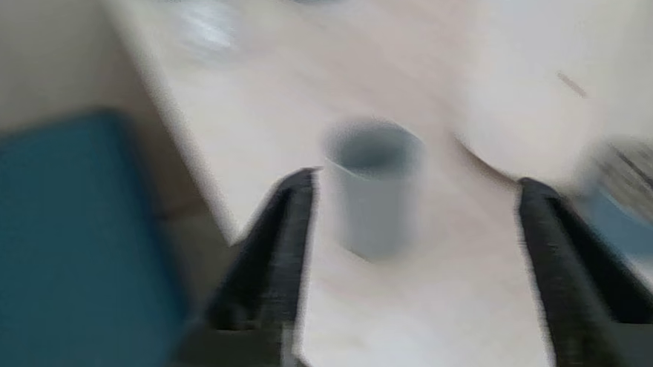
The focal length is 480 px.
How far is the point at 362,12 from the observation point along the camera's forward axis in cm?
91.8

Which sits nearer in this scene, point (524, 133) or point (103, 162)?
point (524, 133)

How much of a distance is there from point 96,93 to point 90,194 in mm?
400

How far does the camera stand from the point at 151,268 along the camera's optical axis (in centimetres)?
85.5

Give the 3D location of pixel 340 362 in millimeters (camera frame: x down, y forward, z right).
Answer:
(144, 384, 12)

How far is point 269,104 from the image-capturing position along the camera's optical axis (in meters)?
0.703

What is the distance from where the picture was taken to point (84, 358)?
0.732 meters

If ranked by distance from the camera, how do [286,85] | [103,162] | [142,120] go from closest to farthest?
[286,85] → [103,162] → [142,120]

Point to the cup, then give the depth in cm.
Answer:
(371, 187), 39.9 cm

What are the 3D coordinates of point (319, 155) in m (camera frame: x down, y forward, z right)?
(-0.034, 0.598, -0.006)

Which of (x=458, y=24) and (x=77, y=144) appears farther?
(x=77, y=144)

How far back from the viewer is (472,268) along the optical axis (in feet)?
1.473

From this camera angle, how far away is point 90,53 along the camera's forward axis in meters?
1.258

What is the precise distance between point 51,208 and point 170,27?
1.404 ft

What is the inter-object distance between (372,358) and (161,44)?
0.705 meters

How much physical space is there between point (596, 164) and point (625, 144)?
39mm

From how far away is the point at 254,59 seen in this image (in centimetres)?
81.3

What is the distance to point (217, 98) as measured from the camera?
0.725 m
